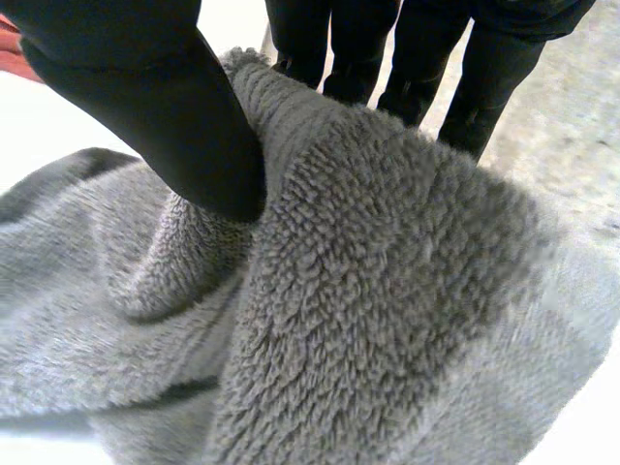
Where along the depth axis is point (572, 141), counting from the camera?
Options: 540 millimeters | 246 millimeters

540 millimeters

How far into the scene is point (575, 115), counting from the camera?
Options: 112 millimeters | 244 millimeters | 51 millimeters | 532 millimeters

532 millimeters

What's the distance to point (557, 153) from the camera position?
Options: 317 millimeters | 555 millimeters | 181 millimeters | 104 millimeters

555 millimeters

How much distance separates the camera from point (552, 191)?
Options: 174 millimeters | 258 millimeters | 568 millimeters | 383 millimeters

568 millimeters

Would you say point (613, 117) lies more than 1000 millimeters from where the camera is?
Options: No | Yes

No

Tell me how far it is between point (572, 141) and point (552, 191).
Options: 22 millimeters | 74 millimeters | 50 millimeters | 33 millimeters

74 millimeters

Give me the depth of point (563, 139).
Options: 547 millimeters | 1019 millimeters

547 millimeters

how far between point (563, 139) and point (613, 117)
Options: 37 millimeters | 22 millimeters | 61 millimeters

61 millimeters

